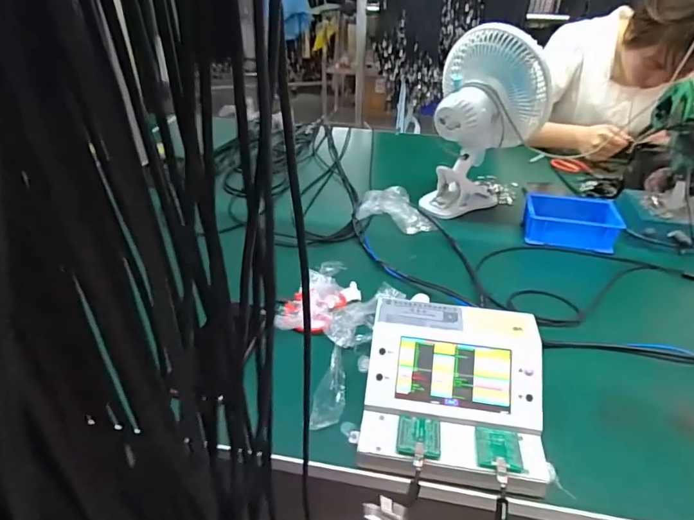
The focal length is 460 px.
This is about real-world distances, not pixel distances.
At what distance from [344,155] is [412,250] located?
440 millimetres

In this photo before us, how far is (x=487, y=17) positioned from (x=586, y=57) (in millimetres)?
584

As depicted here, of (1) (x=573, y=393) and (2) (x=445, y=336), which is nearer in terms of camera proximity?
(2) (x=445, y=336)

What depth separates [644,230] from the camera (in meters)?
0.774

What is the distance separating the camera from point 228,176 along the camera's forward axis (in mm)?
956

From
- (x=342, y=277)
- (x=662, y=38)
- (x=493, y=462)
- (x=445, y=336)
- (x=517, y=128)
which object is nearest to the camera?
(x=493, y=462)

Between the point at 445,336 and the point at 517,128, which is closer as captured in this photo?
the point at 445,336

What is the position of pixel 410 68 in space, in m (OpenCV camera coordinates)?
(0.235, -0.704, 1.676)

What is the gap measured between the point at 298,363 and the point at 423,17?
141.7 cm

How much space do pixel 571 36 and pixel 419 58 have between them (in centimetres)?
65.7

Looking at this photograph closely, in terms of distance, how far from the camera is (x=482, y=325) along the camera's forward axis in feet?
1.580

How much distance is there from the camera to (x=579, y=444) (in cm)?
47.9

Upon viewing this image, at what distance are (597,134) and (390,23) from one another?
0.922 m

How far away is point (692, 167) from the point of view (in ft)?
2.433

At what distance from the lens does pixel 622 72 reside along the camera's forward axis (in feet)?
3.459

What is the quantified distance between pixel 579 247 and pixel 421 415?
479 millimetres

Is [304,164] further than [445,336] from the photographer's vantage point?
Yes

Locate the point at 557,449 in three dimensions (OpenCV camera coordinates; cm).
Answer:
(21.9, 19.7, 47.5)

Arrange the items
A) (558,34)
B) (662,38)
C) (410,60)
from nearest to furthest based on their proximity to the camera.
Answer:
(662,38) < (558,34) < (410,60)

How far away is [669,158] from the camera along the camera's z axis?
31.92 inches

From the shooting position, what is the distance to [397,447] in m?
0.422

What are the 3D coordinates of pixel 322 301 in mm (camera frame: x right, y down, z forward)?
(-32, 55, 611)

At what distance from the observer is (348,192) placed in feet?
3.107
